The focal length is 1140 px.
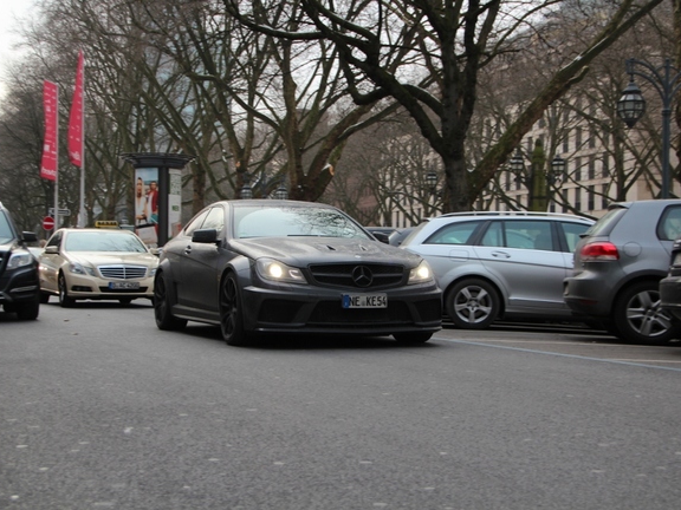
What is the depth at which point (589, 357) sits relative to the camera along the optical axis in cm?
998

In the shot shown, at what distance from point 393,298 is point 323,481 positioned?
5675mm

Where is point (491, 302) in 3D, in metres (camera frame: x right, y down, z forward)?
(1.89, 0.60, 14.31)

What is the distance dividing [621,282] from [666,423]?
5.78 metres

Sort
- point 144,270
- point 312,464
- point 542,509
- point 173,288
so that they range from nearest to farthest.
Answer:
point 542,509 < point 312,464 < point 173,288 < point 144,270

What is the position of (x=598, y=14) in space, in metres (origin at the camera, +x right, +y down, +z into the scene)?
(6.57, -6.12, 29.07)

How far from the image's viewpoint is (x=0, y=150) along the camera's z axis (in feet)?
230

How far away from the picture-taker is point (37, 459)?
5.18 meters

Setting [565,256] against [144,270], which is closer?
[565,256]

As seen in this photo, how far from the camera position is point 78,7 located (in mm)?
35991

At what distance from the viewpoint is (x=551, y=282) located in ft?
46.9

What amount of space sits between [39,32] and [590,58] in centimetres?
2510

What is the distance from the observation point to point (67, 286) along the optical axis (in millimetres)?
20682

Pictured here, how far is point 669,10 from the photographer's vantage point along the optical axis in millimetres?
36073

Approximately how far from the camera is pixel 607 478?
15.8 feet

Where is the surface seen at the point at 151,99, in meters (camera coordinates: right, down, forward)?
(-6.54, -5.39, 39.62)

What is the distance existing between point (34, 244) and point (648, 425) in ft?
241

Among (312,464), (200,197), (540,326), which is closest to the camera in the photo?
(312,464)

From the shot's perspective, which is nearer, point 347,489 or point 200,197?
point 347,489

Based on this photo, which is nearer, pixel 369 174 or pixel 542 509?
pixel 542 509

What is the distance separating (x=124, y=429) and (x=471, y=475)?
2002mm

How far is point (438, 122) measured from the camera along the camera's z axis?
171ft

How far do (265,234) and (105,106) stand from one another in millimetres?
41313
